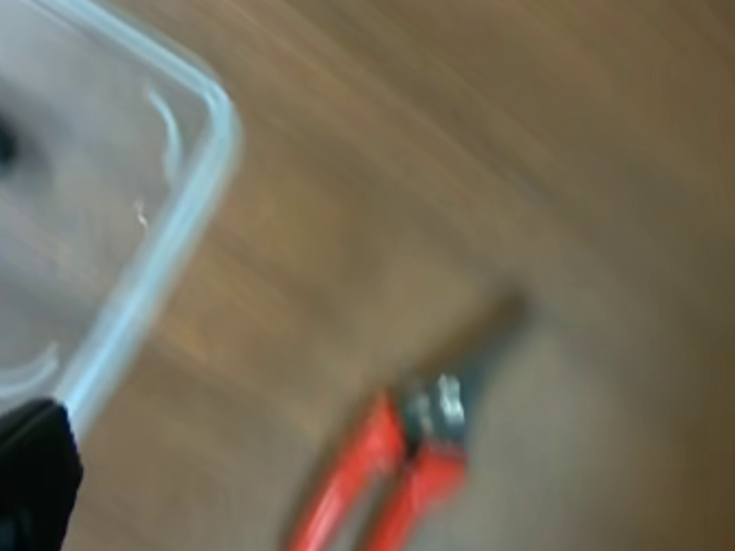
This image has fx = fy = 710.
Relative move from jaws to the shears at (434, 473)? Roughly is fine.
0.00 m to the right, 0.19 m down and 0.17 m forward.
